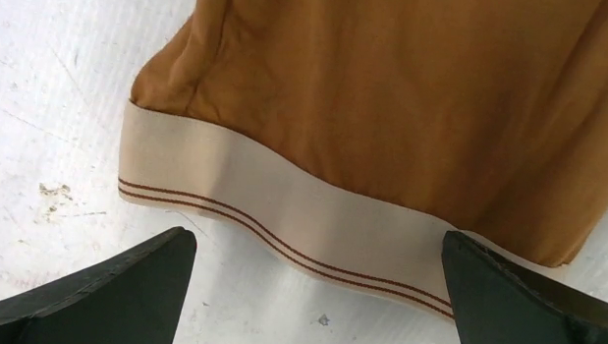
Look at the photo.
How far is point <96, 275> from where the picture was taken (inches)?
The camera is 3.9 inches from point <96, 275>.
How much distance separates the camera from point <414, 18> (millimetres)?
137 millimetres from the camera.
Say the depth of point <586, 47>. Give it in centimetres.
Roughly 12.6 centimetres.
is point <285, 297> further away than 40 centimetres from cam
no
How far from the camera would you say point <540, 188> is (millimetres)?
138 millimetres from the camera.
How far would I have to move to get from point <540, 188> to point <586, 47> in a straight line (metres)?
It's about 0.046 metres.
